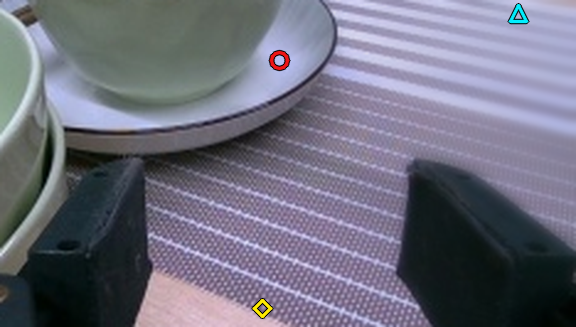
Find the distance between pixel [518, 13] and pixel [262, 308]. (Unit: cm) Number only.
27.9

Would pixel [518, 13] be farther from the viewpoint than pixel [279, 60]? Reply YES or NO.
YES.

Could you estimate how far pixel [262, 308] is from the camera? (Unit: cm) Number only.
17.4

